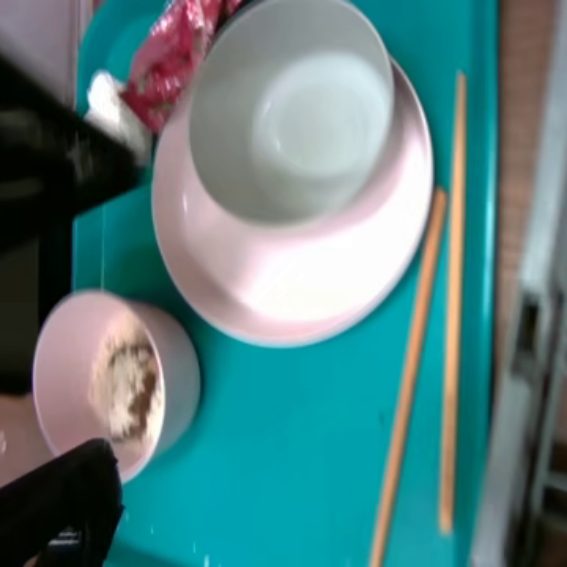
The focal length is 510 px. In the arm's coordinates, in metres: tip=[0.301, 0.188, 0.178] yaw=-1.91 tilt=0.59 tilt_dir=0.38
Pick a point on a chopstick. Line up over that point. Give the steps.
Chopstick: at (435, 229)
Spot straight below the gripper: (491, 351)
Offset right in the picture ≈ -0.030 m
Offset up in the picture ≈ 0.064 m
Picture right, in the arm's axes = (cos(yaw), sin(yaw)) = (cos(-1.91), sin(-1.91)) = (-0.333, -0.943)
Picture up, in the arm's axes = (-sin(yaw), cos(yaw)) = (0.943, -0.333)
Move = offset right × picture right + offset up × picture up = -0.030 × (-0.333, -0.943) + 0.064 × (0.943, -0.333) = (0.070, 0.007) m
Target = tip + move = (0.301, 0.188) + (0.070, 0.007) = (0.371, 0.195) m
Length of the move = √(0.070² + 0.007²) = 0.070 m
Lined up to begin with (within 0.02 m)? 0.070 ≥ 0.02, so no
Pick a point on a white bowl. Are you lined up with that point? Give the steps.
White bowl: at (85, 315)
Spot straight below the gripper: (491, 351)
Offset right in the picture ≈ -0.260 m
Offset up in the picture ≈ 0.012 m
Picture right, in the arm's axes = (cos(yaw), sin(yaw)) = (cos(-1.91), sin(-1.91)) = (-0.333, -0.943)
Picture up, in the arm's axes = (-sin(yaw), cos(yaw)) = (0.943, -0.333)
Move = offset right × picture right + offset up × picture up = -0.260 × (-0.333, -0.943) + 0.012 × (0.943, -0.333) = (0.098, 0.241) m
Target = tip + move = (0.301, 0.188) + (0.098, 0.241) = (0.399, 0.429) m
Length of the move = √(0.098² + 0.241²) = 0.260 m
Lined up (within 0.02 m)? 0.260 ≥ 0.02, so no
